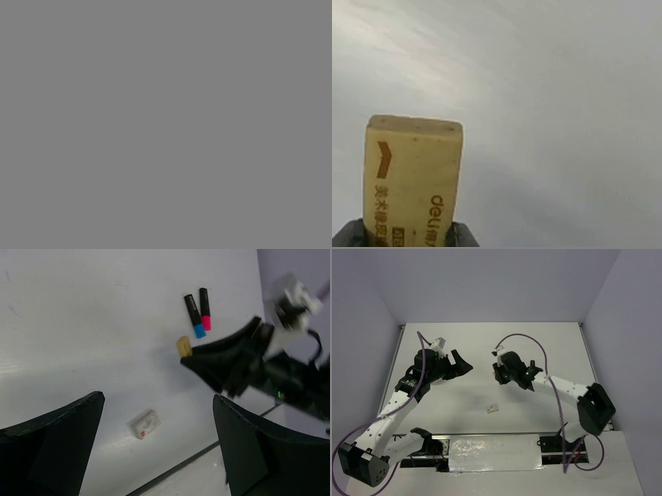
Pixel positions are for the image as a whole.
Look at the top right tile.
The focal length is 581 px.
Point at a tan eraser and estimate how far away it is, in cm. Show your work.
Pixel: (413, 188)
Opposite edges: (364, 185), (456, 194)
Apparent span = √((456 - 364)² + (194 - 185)²) = 92 px
True span ≈ 2.1 cm
Distance = focal length × true span / apparent span = 581 × 2.1 / 92 = 13.3 cm
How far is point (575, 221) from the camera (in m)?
0.25
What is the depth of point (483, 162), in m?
0.25
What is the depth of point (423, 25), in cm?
25.2
